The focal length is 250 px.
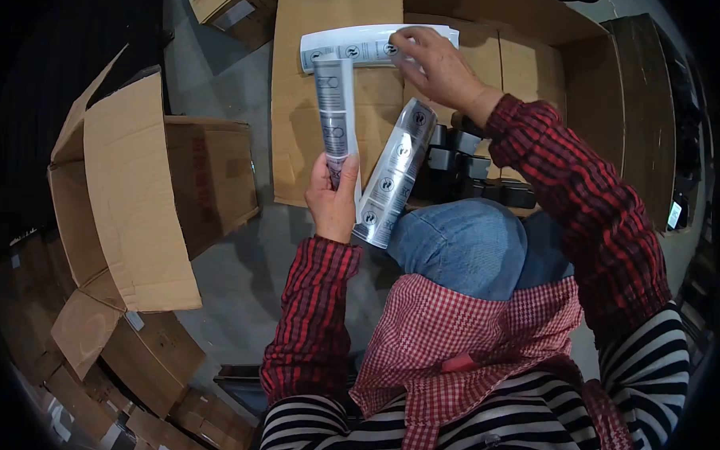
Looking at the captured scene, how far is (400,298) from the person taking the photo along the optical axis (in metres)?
0.365

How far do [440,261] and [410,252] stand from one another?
0.235 feet

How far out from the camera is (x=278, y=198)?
485mm

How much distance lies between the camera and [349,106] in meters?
0.249

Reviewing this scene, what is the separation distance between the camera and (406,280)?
36.8 centimetres

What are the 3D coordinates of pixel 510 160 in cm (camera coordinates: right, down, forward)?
(16.5, -7.1, 22.6)

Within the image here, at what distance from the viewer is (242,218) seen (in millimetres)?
613

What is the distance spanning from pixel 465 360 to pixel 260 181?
673 millimetres

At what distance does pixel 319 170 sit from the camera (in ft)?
0.999

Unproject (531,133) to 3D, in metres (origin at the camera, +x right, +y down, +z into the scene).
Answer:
(0.170, -0.091, 0.187)

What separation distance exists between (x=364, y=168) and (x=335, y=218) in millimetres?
135

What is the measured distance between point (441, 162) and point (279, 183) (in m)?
0.368

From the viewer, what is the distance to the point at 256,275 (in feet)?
2.709

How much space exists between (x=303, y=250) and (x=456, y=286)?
0.670 feet

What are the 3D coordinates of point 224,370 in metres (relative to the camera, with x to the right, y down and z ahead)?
(-0.767, 0.825, 1.053)

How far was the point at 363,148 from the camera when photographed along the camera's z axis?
0.391 meters

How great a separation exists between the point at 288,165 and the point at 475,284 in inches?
15.17

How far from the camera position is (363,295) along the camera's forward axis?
0.804 m
